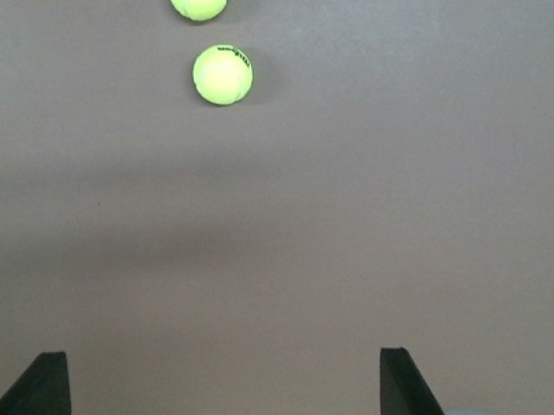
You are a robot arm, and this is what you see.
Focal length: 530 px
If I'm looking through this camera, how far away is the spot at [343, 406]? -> 73.6 cm.
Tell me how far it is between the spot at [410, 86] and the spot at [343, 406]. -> I get 43.1 cm.
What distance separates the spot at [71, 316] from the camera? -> Close to 70.3 cm.
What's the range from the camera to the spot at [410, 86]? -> Looks like 63.0 cm.
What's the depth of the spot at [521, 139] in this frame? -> The depth is 64.7 cm.
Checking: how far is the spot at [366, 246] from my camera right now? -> Depth: 68.0 cm.
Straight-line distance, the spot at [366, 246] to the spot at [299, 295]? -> I'd say 10.7 cm.
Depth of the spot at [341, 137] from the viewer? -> 64.5 cm.
